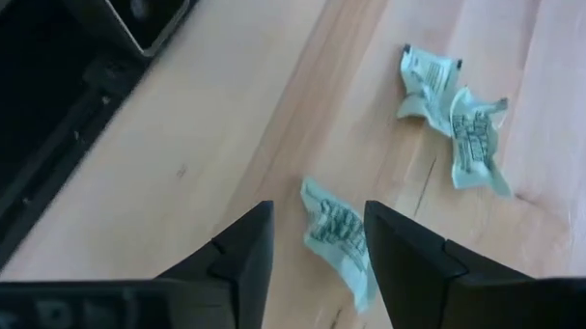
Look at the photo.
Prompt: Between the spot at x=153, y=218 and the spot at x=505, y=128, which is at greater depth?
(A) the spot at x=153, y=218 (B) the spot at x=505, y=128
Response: (B) the spot at x=505, y=128

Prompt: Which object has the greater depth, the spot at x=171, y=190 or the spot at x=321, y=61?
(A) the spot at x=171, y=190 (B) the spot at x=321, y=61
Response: (B) the spot at x=321, y=61

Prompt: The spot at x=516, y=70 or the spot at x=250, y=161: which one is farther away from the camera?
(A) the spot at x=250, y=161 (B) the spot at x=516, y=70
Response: (B) the spot at x=516, y=70

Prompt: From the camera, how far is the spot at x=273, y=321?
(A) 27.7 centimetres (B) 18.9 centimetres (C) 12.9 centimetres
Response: (C) 12.9 centimetres

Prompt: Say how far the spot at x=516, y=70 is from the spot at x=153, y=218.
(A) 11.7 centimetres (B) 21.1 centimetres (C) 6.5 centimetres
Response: (B) 21.1 centimetres

